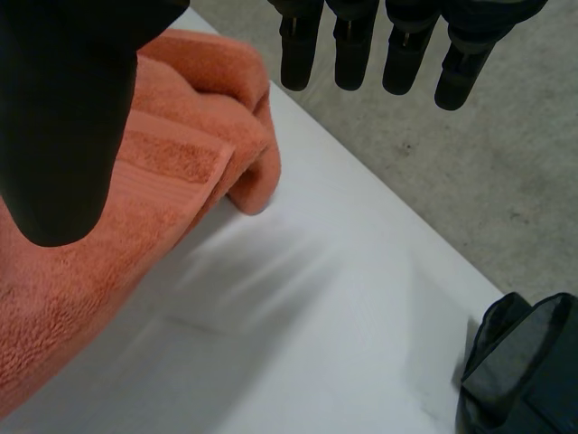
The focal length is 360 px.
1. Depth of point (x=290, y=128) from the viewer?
58.0 cm
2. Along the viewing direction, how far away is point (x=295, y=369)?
25.0 cm
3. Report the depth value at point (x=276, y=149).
35.5 cm
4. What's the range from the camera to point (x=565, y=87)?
49.8 cm
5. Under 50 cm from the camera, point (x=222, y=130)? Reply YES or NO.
YES
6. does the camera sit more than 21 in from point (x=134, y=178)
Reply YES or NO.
NO
